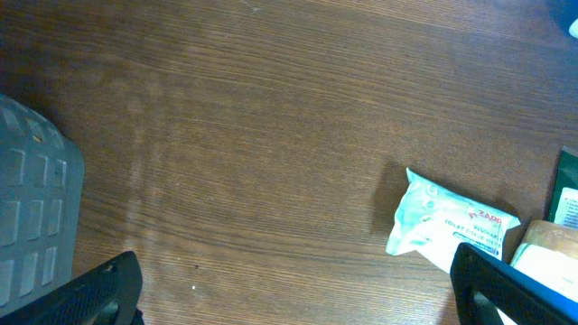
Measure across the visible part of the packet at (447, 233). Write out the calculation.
Real span ≈ 10.3 cm
Endpoints: (397, 210), (500, 257)
Apparent span = √((500 - 397)² + (257 - 210)²) = 113 px
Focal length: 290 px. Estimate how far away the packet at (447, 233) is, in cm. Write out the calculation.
Distance from the camera = focal length × real span / apparent span = 290 × 10.3 / 113 = 26.4 cm
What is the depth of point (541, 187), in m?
0.307
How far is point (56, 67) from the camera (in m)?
0.292
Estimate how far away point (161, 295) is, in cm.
27.3
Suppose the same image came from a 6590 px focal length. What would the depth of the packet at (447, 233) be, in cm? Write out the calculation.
Distance from the camera = focal length × real span / apparent span = 6590 × 10.3 / 113 = 600.7 cm
